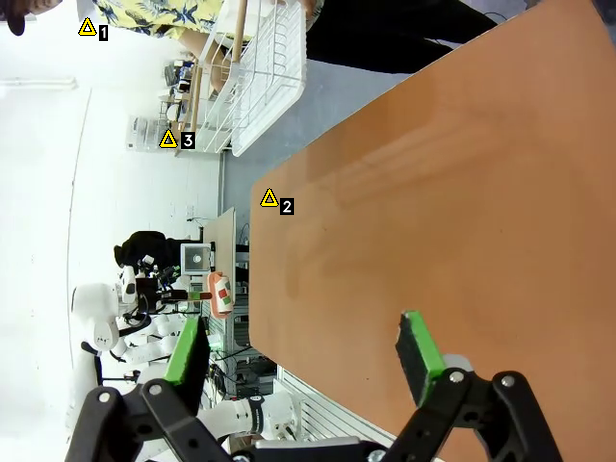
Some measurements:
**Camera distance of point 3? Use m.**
about 3.42 metres

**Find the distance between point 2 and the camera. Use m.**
about 1.10 metres

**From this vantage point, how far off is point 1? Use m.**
about 2.41 metres

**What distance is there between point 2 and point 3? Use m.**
about 2.86 metres

